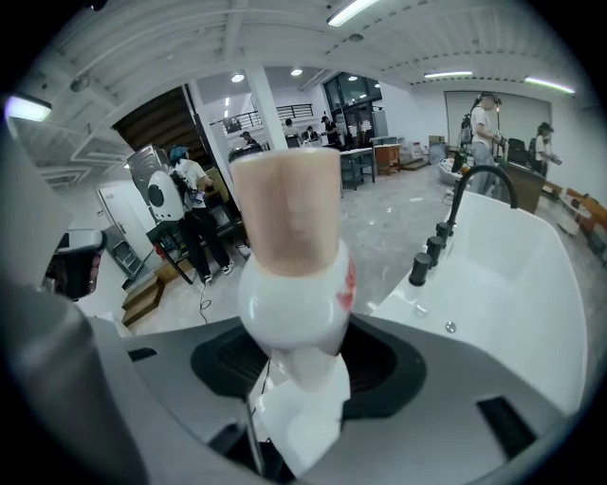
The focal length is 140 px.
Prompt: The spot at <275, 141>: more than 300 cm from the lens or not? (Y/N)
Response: N

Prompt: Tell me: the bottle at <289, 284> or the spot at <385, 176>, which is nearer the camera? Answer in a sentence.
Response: The nearer to the camera, of the bottle at <289, 284> and the spot at <385, 176>, is the bottle at <289, 284>.

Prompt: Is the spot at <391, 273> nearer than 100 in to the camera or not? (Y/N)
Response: Y

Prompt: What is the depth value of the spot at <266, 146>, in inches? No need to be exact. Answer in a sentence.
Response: The distance between the lens and the spot at <266, 146> is 93 in.

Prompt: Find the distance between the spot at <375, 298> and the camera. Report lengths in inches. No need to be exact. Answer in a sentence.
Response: Seen from the camera, the spot at <375, 298> lies at a depth of 36 in.

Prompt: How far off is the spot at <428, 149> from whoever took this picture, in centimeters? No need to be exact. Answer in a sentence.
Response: Measured from the camera, the spot at <428, 149> is 325 cm away.

